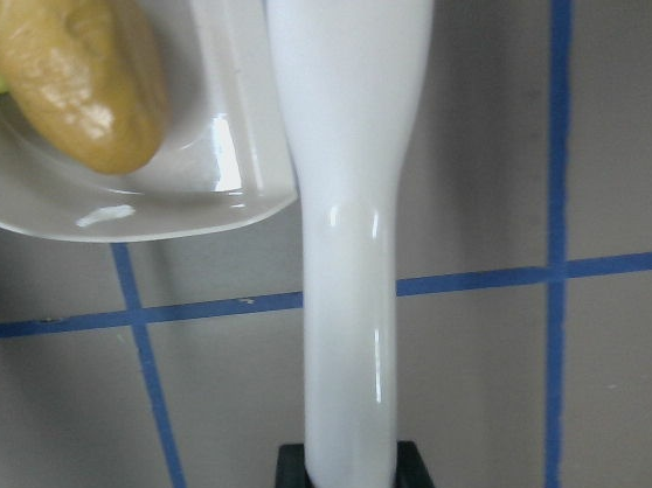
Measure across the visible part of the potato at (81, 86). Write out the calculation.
Actual size ~ 6.5 cm
Edges: (8, 86), (165, 86)
Size in the image = 165 - 8 = 157 px
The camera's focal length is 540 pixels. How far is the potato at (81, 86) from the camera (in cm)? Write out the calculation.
Distance = focal length * actual size / size in the image = 540 * 6.5 / 157 = 22.4 cm
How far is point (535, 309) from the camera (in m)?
0.298
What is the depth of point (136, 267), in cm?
31.7
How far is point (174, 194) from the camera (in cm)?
29.5
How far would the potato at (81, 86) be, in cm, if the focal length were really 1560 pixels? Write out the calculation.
Distance = focal length * actual size / size in the image = 1560 * 6.5 / 157 = 64.6 cm
